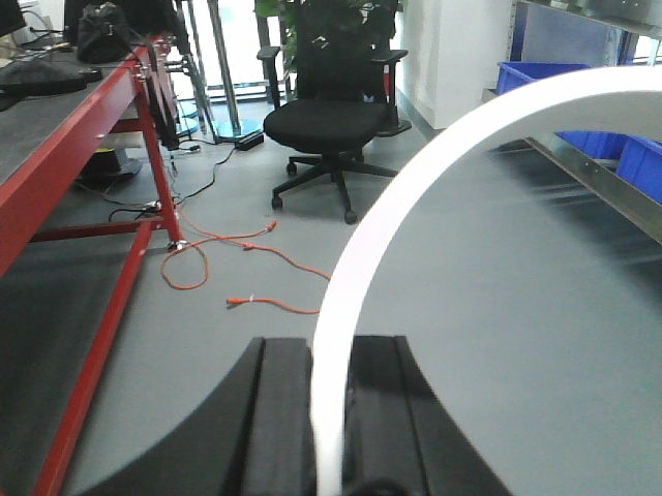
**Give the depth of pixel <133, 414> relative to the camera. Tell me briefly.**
About 1.40 m from the camera.

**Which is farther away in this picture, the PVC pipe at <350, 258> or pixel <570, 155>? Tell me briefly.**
I'd go with pixel <570, 155>.

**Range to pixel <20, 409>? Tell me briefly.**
About 1.43 m from the camera.

